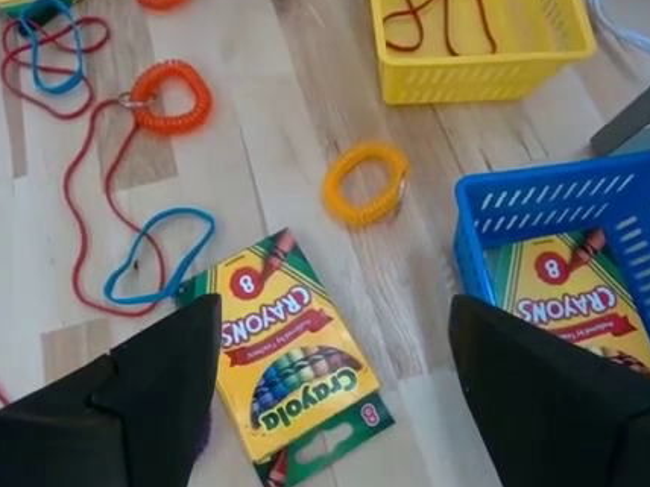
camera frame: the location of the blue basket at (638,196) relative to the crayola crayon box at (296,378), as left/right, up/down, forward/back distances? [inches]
right 6.8 in / up 3.6 in / forward 0.1 in

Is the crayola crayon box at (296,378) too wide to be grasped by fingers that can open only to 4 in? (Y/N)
N

